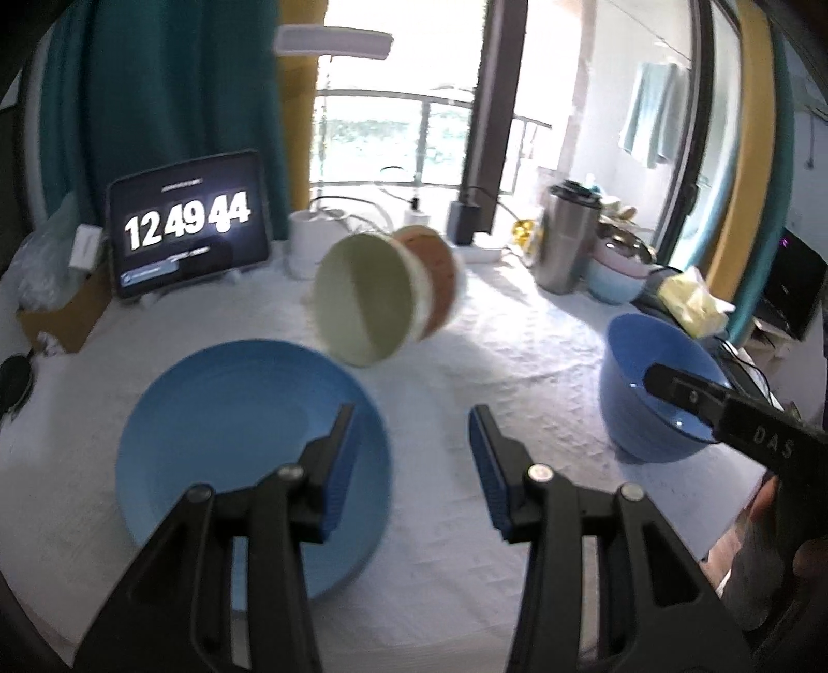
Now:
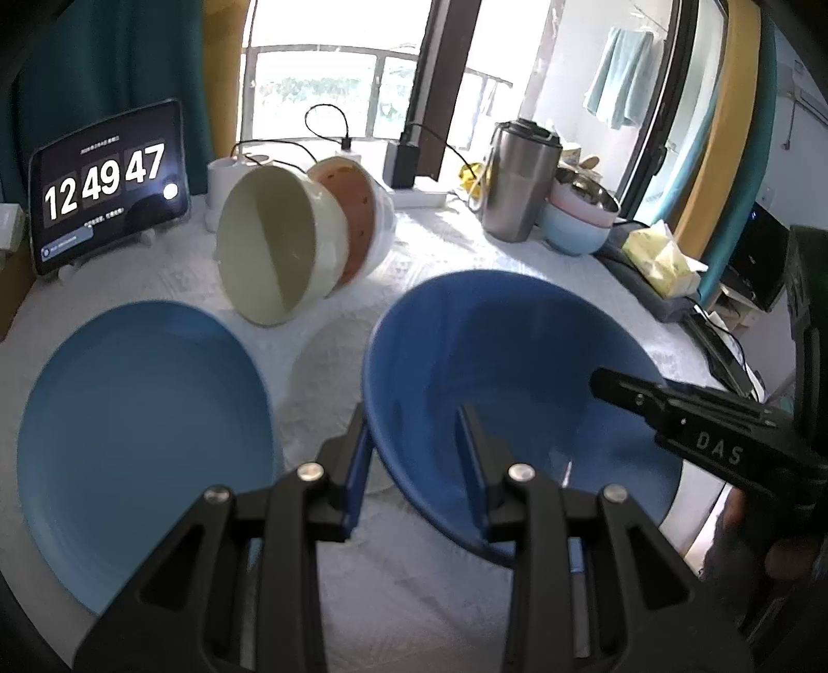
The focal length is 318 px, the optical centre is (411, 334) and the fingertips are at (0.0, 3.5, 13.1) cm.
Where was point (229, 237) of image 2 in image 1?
[326, 288]
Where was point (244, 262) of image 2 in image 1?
[338, 310]
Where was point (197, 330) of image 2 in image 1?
[308, 368]
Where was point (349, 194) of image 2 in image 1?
[429, 257]
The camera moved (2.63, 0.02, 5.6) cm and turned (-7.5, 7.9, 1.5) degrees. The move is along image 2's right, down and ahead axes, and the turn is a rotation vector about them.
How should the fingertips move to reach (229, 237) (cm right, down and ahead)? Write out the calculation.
Match in image 1: (326, 288)
Lens distortion: too large to triangulate
Estimated depth ≈ 22.9 cm
Right of the camera ≈ -15.5 cm
Down from the camera ≈ -8.2 cm
From the fingertips = (right, down, depth) - fingertips = (-15.5, -8.2, 22.9) - (0.0, 3.5, 13.1) = (-15.5, -11.7, 9.8) cm
Would closing now pinch that exact spot? no
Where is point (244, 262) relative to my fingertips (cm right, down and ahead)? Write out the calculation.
Match in image 1: (338, 310)
Lens distortion: too large to triangulate
Estimated depth ≈ 24.4 cm
Right of the camera ≈ -14.6 cm
Down from the camera ≈ -6.2 cm
From the fingertips = (right, down, depth) - fingertips = (-14.6, -6.2, 24.4) - (0.0, 3.5, 13.1) = (-14.6, -9.7, 11.3) cm
Would closing now pinch that exact spot? no
